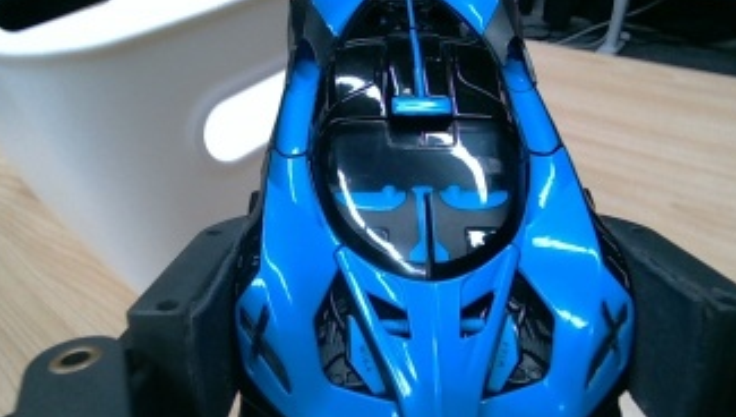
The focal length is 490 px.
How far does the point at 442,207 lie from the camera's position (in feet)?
0.25

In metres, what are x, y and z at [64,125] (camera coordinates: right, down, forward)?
(-0.101, -0.028, 0.165)

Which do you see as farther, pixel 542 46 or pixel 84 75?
pixel 542 46

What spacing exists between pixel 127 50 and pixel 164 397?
0.13 m

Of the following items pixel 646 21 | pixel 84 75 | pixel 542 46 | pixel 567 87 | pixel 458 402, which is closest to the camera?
pixel 458 402

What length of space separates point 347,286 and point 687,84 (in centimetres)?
42.6

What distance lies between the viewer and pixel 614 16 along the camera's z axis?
177.4cm

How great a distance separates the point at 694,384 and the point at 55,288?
0.31m

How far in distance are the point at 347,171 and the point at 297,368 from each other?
31 millimetres

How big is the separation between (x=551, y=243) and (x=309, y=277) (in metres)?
0.04

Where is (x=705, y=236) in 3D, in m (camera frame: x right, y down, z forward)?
(0.188, 0.016, 0.269)

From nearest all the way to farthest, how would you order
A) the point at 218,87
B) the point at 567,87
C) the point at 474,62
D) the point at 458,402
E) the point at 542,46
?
the point at 458,402, the point at 474,62, the point at 218,87, the point at 567,87, the point at 542,46

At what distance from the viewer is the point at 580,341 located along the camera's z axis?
7.0 cm

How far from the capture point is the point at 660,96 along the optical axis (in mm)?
379

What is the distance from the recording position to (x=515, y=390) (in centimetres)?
6.7

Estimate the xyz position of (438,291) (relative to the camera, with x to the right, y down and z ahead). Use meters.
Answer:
(0.010, 0.012, 0.070)

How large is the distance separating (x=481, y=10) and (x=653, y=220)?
24.3 centimetres

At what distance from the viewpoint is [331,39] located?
0.296 ft

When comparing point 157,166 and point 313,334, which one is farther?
point 157,166

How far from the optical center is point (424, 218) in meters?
0.07

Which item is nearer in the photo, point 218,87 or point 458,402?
point 458,402

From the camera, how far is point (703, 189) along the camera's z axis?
0.976 feet

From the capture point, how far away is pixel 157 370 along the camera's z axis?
0.06m
